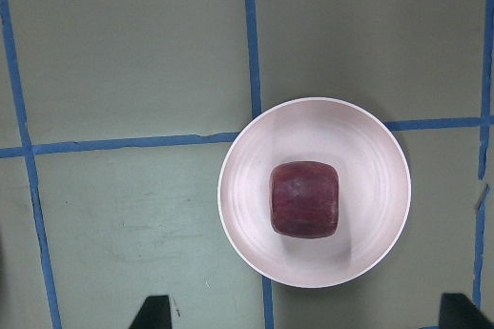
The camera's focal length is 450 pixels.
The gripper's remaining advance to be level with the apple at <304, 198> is 0.242 meters.
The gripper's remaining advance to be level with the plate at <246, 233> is 0.305 meters.
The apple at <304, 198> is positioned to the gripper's right.
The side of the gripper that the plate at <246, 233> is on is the left.
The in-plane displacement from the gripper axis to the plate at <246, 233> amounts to 0.045 meters to the left and 0.063 meters down.
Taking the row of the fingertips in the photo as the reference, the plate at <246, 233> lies above it.
